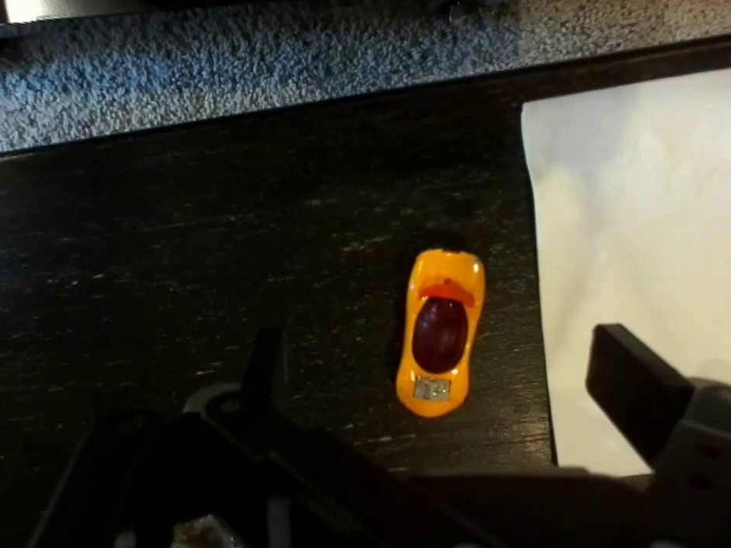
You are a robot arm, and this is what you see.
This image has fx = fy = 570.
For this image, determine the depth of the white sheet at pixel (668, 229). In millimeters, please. 240mm, roughly.
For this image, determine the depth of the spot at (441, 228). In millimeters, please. 241mm, roughly.
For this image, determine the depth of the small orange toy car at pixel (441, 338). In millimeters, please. 228mm, roughly.
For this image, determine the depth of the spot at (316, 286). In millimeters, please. 246mm, roughly.
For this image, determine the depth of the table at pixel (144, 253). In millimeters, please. 245mm, roughly.
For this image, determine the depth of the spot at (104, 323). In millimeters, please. 251mm, roughly.
